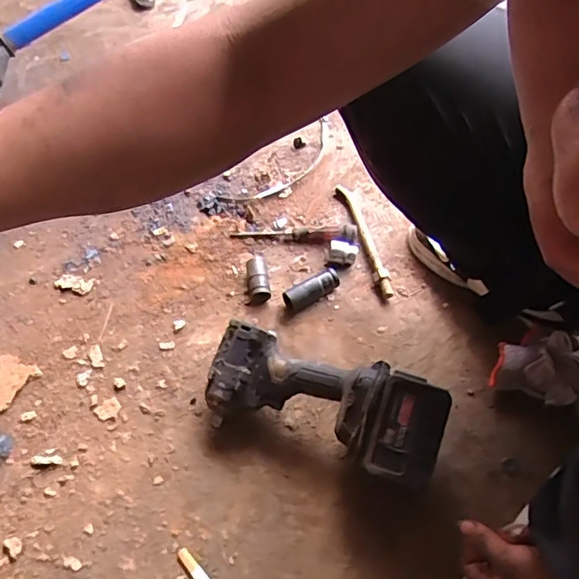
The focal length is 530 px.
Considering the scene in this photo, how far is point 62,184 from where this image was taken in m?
0.309

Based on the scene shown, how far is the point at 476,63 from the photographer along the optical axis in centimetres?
39.6

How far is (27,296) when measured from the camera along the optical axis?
0.747 metres

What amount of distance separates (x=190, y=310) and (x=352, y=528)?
1.139ft

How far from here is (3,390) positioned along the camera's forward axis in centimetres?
66.2

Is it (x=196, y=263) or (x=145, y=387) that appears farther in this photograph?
(x=196, y=263)

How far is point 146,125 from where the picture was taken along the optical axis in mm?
314

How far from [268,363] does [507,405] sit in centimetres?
29.8

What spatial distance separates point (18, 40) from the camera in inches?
33.17

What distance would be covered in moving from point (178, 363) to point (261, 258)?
0.193m

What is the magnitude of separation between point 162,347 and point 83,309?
13.3 centimetres

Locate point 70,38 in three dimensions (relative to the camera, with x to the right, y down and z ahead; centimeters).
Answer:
(-44.5, -51.2, 107.2)

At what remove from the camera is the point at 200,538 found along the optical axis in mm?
574

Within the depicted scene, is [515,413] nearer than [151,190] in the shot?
No

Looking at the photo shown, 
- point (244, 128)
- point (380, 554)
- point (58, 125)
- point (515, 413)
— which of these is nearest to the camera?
point (58, 125)

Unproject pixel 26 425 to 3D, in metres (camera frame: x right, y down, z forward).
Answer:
(-0.319, 0.165, 0.639)

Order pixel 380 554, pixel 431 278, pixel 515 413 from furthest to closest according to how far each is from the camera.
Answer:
pixel 431 278
pixel 515 413
pixel 380 554

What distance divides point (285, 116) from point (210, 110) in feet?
0.156

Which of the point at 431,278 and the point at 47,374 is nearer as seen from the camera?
the point at 47,374

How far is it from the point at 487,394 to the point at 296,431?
0.242m

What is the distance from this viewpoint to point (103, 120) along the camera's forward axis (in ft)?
0.986

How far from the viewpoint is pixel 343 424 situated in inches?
22.22

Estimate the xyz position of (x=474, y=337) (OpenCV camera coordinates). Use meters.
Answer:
(0.247, 0.064, 0.703)
